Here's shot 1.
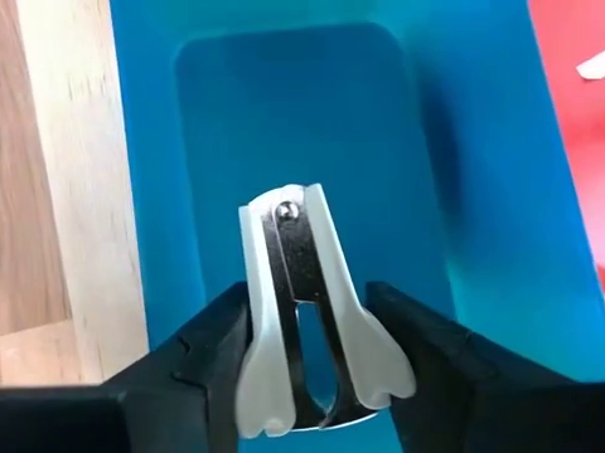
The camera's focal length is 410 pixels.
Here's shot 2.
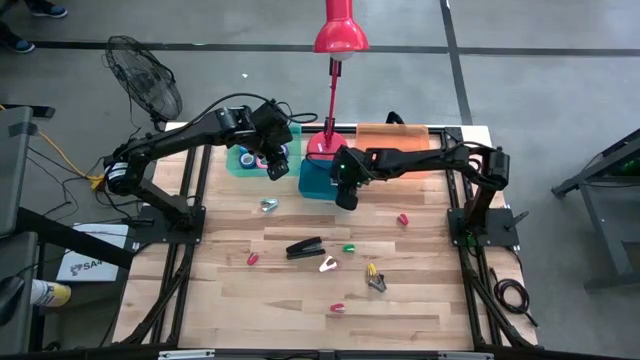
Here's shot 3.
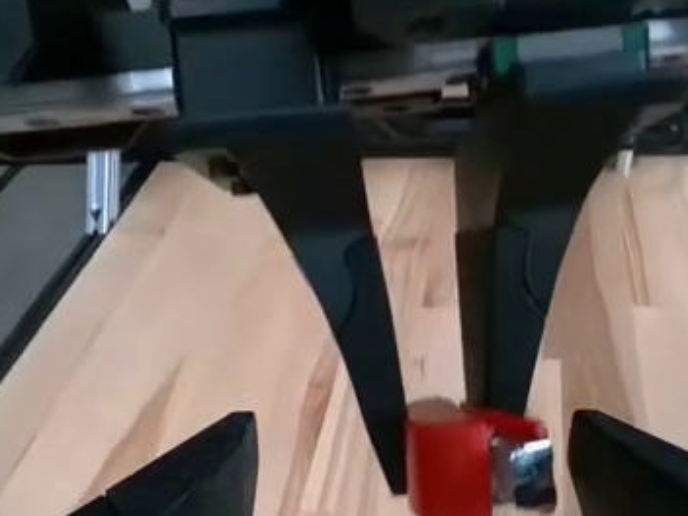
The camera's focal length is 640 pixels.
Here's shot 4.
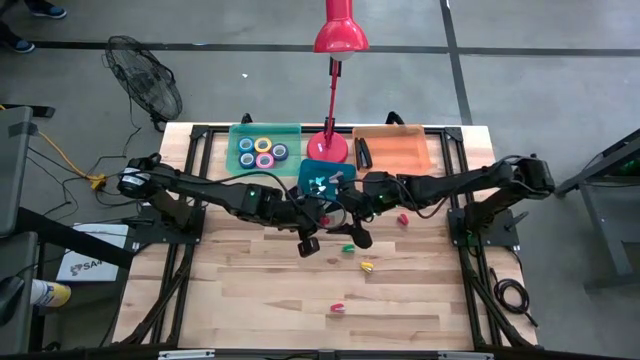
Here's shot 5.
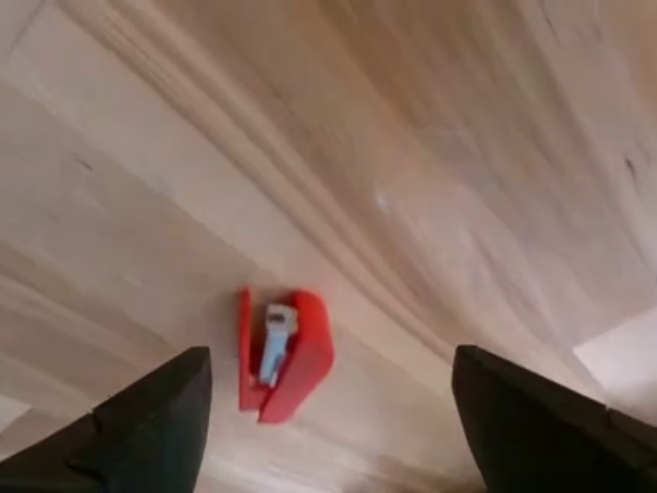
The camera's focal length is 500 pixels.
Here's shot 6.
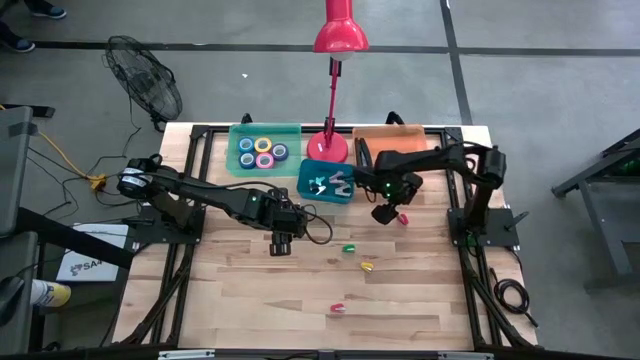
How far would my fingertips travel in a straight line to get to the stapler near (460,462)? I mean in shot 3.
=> Roughly 0.9cm.
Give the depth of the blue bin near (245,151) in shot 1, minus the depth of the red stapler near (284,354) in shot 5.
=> 4.8cm.
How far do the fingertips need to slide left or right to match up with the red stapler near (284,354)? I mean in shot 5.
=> Left by 1.3cm.
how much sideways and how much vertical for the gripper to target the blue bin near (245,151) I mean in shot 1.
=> Left by 2.5cm, up by 2.4cm.
